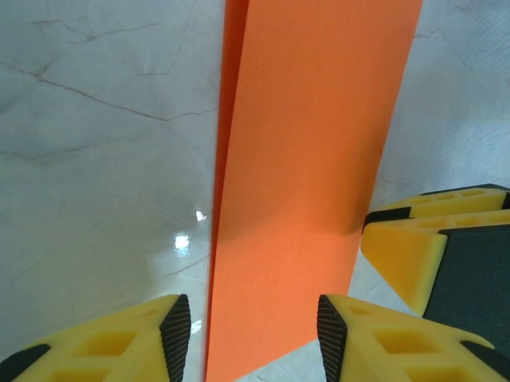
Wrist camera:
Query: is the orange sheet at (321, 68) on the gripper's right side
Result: yes
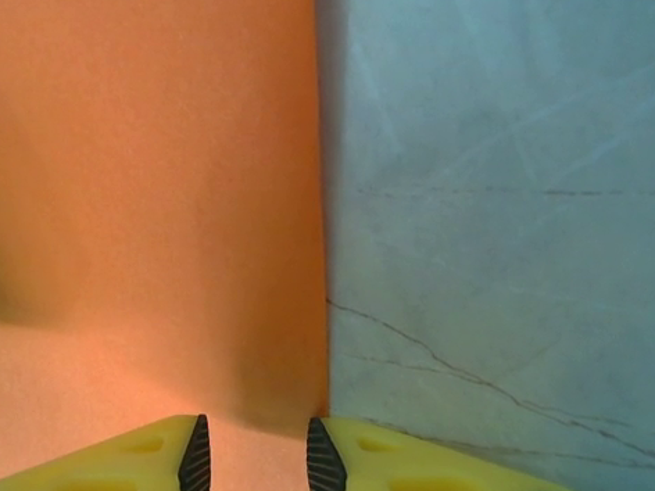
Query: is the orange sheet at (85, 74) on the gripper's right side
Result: no
